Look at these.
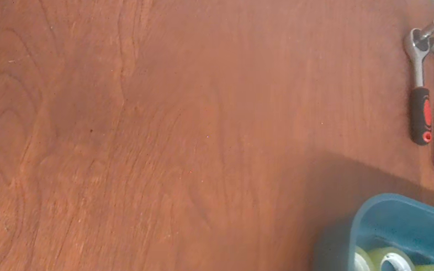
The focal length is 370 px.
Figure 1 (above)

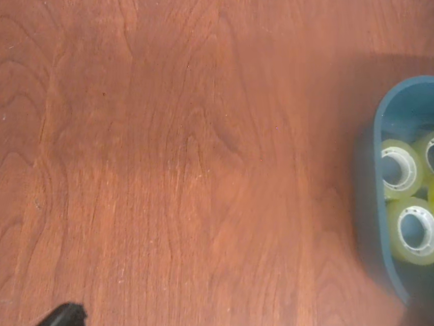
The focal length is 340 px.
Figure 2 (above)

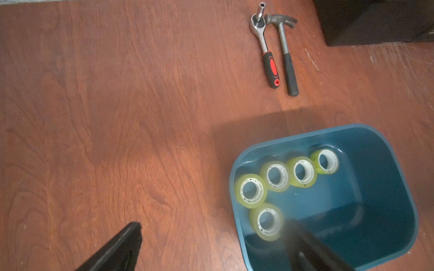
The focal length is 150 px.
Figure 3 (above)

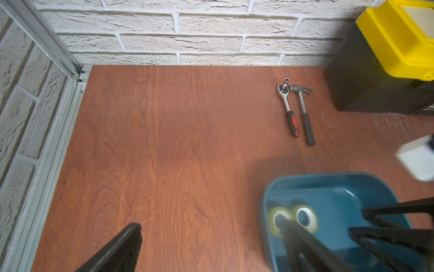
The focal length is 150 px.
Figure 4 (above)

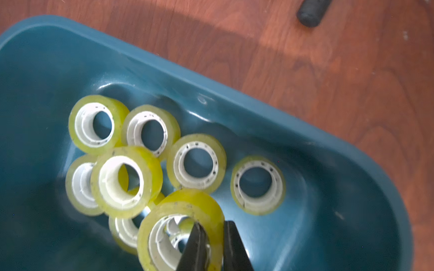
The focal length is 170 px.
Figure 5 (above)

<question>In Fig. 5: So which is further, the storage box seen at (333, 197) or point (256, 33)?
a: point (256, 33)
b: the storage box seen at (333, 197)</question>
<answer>a</answer>
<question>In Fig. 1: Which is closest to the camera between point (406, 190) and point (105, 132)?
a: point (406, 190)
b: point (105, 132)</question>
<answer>b</answer>
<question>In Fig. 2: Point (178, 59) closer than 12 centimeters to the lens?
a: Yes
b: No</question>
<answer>b</answer>
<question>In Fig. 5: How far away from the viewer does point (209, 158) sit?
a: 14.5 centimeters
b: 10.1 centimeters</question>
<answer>a</answer>
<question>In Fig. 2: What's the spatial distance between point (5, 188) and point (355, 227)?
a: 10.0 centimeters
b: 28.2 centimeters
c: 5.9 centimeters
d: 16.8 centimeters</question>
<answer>b</answer>
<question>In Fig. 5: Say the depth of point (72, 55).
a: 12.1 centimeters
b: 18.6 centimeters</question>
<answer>a</answer>
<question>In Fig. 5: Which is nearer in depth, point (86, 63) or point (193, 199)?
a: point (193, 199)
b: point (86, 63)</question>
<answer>a</answer>
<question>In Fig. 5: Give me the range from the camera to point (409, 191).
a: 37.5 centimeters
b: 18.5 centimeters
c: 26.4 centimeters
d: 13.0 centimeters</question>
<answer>d</answer>
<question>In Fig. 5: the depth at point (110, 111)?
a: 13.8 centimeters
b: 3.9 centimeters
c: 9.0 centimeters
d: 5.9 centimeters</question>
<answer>a</answer>
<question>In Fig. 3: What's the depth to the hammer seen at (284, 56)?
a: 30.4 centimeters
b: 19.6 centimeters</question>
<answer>a</answer>
